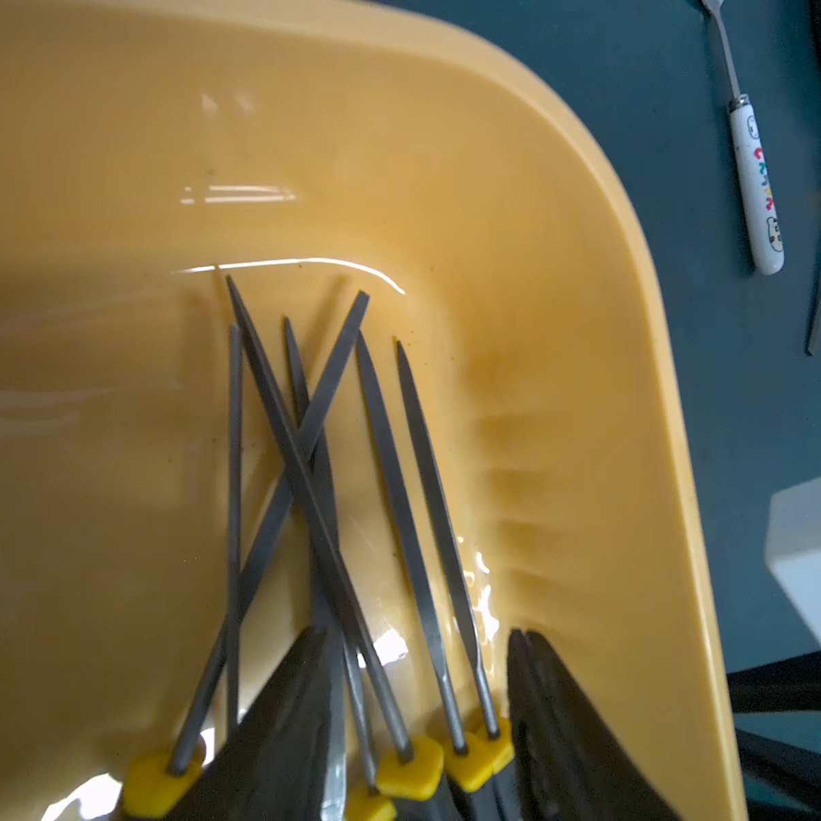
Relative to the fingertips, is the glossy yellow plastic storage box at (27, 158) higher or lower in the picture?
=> higher
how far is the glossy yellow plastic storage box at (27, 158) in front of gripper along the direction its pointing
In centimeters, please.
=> 1.9
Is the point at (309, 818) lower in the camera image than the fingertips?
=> yes
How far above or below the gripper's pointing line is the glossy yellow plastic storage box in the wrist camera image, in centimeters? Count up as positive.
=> 8.7
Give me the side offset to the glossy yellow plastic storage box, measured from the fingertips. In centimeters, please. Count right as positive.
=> -6.3
